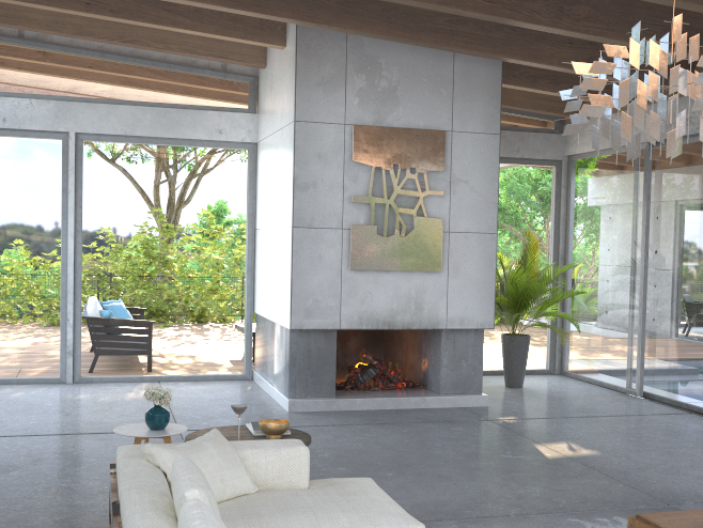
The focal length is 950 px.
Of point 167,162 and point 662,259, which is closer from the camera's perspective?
point 662,259

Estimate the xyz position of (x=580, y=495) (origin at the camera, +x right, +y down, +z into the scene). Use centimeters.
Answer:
(147, 148, 597)

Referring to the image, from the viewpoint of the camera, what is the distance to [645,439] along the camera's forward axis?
7.78 m

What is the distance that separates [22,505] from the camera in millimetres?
5598

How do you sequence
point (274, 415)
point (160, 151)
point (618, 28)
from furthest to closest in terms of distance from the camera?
point (160, 151)
point (274, 415)
point (618, 28)

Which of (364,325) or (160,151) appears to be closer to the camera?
(364,325)

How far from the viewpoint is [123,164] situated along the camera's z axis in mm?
10447

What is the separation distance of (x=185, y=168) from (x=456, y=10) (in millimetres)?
4377

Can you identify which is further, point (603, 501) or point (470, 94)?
point (470, 94)

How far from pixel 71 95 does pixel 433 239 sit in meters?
4.25

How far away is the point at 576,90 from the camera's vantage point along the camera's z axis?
12.9 ft

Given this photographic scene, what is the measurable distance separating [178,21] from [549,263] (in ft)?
17.9

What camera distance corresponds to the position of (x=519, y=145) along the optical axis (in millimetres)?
11565

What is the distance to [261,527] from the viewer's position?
13.9 ft

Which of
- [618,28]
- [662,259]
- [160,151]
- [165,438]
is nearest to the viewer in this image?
[165,438]

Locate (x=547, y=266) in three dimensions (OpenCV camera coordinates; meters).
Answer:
(2.31, 0.03, 11.07)

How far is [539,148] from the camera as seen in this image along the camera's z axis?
38.2 ft

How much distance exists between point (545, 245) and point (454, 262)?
2.97 m

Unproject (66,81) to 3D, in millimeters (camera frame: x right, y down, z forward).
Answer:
(-3016, -1931, 10277)

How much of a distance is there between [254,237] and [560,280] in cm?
386

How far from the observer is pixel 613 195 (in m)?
10.7

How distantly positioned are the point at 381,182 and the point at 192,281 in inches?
113

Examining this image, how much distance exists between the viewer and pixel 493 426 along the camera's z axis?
8.23 meters
